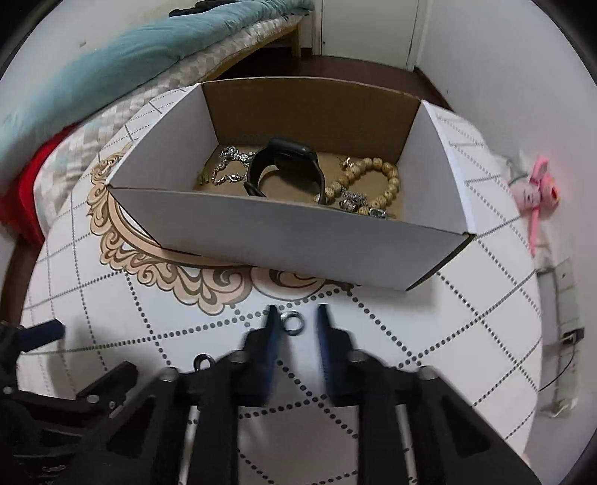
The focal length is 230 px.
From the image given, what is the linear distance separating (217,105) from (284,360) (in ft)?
0.655

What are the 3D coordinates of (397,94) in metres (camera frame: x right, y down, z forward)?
(0.072, -0.114, 0.125)

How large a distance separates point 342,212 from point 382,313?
8.1 cm

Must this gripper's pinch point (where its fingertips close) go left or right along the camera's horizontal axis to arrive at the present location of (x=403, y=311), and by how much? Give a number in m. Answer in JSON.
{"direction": "right", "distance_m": 0.065}

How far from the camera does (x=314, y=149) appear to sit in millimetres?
188

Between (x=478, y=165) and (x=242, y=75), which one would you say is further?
(x=242, y=75)

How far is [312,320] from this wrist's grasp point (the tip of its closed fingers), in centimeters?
0.8

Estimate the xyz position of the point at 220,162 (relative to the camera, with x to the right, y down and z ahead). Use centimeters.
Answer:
(-6.8, -8.0, 18.6)

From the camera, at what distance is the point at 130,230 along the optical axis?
0.528ft

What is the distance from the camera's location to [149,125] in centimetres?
24.2

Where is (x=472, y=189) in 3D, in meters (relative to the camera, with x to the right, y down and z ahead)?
(0.177, -0.065, 0.176)

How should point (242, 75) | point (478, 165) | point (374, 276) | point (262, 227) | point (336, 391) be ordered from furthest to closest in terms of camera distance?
point (242, 75)
point (478, 165)
point (374, 276)
point (262, 227)
point (336, 391)

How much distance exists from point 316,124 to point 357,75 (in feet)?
5.446

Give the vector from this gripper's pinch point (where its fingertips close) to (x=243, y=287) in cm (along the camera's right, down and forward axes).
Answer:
(-3.5, -1.6, 1.0)

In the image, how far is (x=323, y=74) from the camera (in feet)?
4.080

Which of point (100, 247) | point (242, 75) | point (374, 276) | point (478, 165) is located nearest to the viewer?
point (374, 276)

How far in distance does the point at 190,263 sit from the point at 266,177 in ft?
0.292

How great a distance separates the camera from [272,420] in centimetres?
10.3

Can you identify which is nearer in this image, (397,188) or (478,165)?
(397,188)

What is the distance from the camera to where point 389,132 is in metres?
0.155

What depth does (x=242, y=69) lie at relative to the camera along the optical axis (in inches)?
51.94

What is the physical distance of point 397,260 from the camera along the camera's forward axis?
0.100 meters

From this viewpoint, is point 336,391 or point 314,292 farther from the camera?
point 314,292

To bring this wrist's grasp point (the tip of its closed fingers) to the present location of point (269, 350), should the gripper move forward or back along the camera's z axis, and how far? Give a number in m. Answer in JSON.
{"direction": "back", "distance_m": 0.043}

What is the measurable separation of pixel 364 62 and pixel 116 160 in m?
2.158

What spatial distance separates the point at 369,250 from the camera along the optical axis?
0.322 feet

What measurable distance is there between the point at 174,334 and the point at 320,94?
19.4 centimetres
